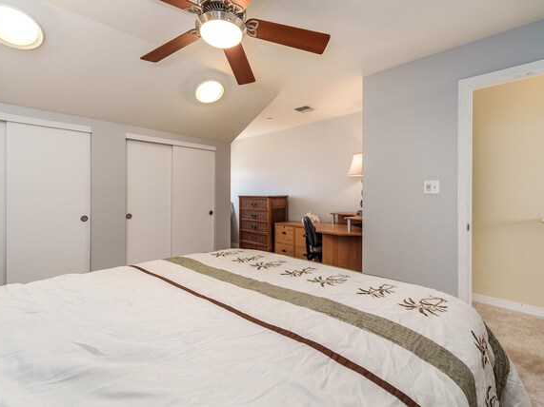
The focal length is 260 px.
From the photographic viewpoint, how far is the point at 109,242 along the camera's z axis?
2739 mm

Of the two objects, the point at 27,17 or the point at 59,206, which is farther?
the point at 59,206

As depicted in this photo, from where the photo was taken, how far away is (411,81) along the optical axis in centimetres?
243

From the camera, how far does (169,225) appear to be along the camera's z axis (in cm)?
326

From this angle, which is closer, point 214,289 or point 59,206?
point 214,289

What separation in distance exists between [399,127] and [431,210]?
0.80 m

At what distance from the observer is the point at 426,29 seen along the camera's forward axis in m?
1.97

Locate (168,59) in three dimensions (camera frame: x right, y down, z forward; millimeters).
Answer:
(-912, -1262, 2270)

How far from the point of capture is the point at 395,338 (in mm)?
821

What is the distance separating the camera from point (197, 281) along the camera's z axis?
1374 mm

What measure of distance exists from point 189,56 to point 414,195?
7.74 feet

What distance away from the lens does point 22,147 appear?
7.36 feet

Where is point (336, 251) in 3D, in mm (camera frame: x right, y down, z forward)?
(744, 557, 3085)

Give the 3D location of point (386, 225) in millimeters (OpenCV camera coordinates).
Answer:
(1095, 216, 2585)

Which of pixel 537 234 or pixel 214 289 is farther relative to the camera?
pixel 537 234

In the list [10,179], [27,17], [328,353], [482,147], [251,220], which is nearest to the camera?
[328,353]

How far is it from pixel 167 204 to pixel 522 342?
3572 millimetres

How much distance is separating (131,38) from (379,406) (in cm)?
258

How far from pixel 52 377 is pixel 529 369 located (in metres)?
2.55

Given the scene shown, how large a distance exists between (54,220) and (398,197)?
10.6ft

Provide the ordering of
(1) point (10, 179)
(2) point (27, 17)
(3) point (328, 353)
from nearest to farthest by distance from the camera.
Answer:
(3) point (328, 353) → (2) point (27, 17) → (1) point (10, 179)

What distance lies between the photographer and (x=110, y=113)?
2.63 m

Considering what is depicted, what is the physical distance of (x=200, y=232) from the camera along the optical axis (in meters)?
3.57
